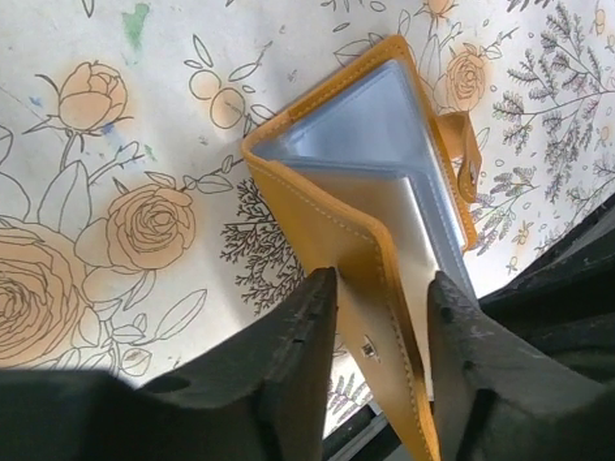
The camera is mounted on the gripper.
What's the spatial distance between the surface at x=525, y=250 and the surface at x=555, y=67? approx 9.9 cm
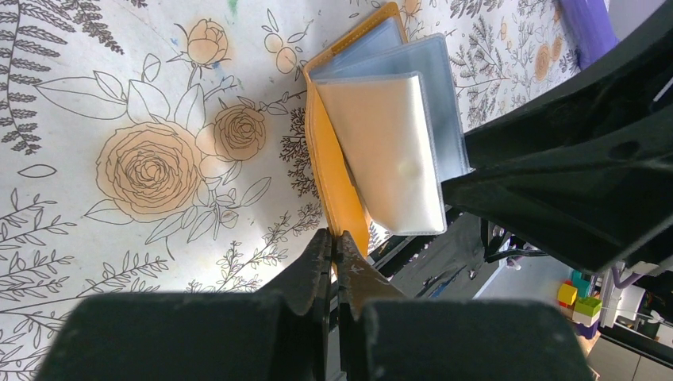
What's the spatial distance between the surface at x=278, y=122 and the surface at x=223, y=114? approx 2.9 cm
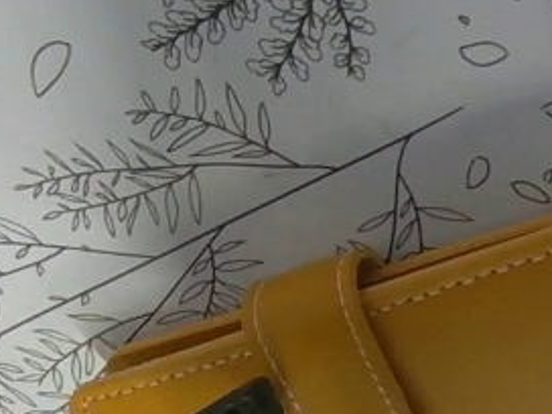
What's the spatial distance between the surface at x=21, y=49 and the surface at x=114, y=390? approx 6.1 cm
